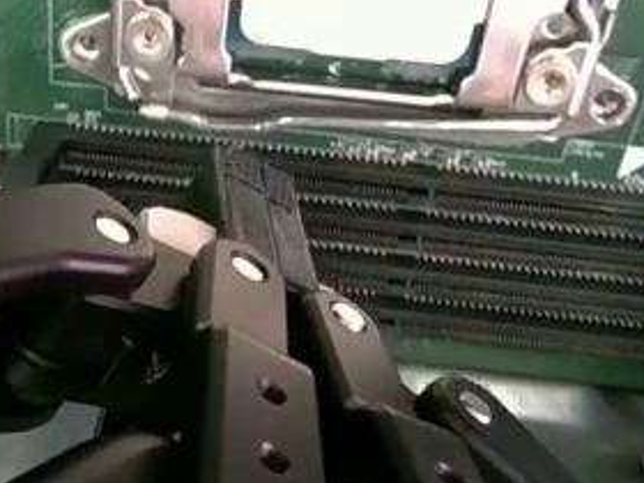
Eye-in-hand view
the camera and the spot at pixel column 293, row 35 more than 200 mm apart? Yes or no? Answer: no
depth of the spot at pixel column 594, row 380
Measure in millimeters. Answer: around 206 mm
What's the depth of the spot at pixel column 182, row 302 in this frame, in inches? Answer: around 4.6 in
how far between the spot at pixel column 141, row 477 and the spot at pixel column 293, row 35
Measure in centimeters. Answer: around 9.3 cm
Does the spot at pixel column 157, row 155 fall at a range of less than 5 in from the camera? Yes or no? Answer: no
